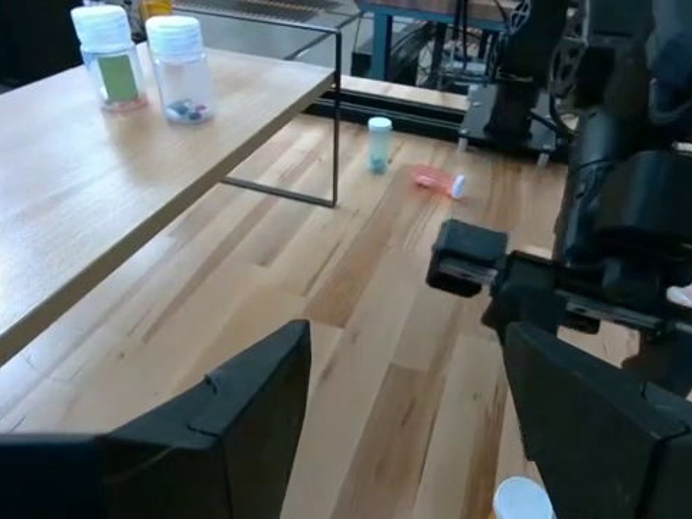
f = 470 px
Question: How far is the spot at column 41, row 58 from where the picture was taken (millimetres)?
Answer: 2719 mm

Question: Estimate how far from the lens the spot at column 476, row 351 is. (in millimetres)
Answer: 357 mm

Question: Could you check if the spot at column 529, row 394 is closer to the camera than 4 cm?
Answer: No

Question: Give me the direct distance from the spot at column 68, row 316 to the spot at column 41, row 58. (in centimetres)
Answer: 301.1 cm

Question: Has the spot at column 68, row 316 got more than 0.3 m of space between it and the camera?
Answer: Yes

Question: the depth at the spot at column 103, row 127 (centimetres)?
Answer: 31.3 cm

